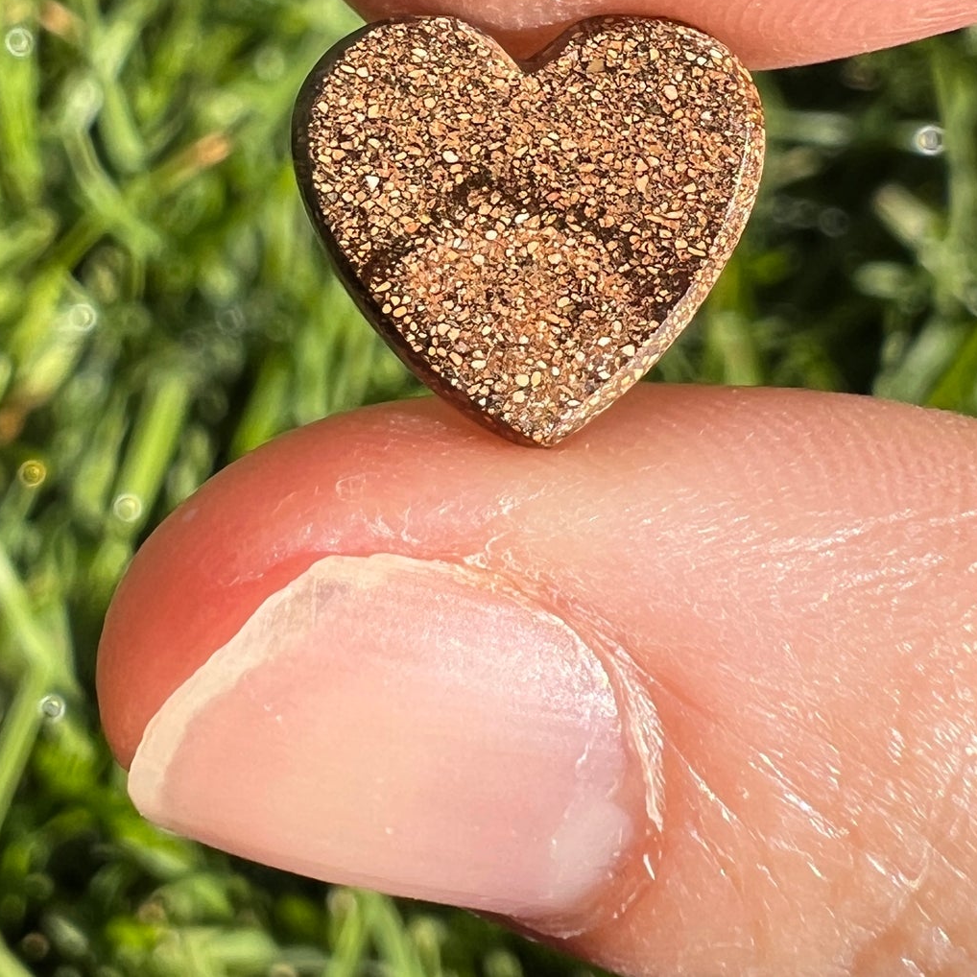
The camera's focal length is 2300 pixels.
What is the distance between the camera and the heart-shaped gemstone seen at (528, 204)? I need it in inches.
Looks like 2.5 inches.
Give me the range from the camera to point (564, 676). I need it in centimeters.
Approximately 6.4 centimeters.
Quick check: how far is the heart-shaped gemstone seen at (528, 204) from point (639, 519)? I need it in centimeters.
Straight line: 0.9 centimeters.
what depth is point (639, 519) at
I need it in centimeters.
Depth: 6.5 centimeters.
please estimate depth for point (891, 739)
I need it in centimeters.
6.4 centimeters.
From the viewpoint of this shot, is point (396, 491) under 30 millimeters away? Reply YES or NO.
NO.
